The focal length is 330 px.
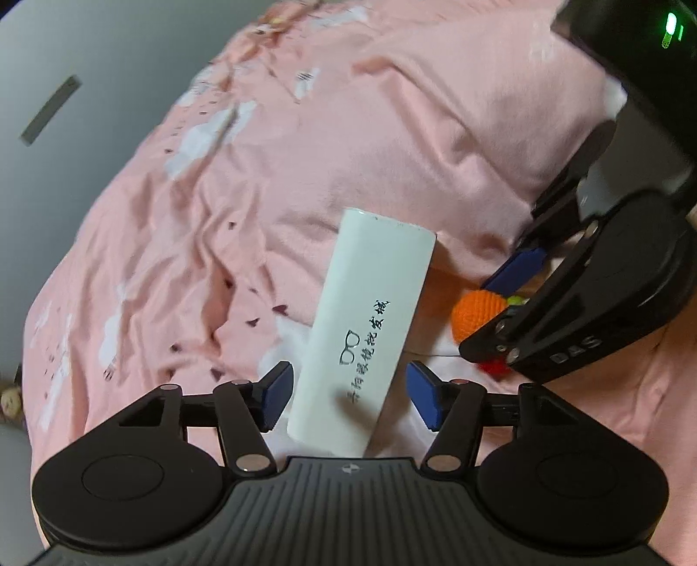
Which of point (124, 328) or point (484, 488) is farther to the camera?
point (124, 328)

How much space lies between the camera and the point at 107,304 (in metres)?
0.326

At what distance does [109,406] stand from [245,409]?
0.304 m

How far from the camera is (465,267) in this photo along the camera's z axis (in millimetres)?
176

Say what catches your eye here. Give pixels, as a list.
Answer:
- white glasses case (364, 331)
- soft pink bed (392, 131)

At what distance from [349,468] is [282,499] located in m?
0.016

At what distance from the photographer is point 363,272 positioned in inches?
6.42

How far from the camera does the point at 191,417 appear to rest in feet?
0.280

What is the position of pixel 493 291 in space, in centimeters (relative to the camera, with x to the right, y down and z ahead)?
(8.3, -0.1, 17.3)

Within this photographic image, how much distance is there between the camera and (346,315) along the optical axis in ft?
0.544

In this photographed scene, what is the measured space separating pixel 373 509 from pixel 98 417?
1.199 ft

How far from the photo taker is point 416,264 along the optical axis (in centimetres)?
15.8

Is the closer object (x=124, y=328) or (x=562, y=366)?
(x=562, y=366)

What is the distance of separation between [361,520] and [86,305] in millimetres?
470

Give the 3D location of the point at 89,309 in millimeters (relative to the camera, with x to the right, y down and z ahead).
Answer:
(-356, 23, 337)

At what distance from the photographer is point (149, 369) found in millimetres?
266

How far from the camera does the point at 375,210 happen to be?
171 mm
